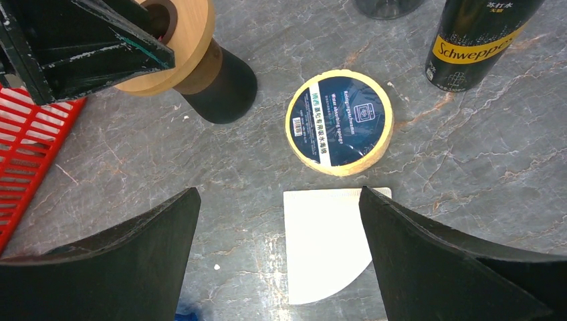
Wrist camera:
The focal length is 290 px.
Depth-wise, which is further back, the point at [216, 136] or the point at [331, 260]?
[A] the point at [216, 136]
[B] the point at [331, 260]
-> [A]
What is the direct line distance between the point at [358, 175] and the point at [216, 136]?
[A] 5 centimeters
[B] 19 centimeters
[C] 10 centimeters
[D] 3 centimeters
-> [B]
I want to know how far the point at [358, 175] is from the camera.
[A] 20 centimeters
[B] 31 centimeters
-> [B]
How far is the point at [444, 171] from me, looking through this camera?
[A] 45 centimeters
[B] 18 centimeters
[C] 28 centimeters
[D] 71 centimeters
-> [C]
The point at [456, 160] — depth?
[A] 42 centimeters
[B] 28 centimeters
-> [B]
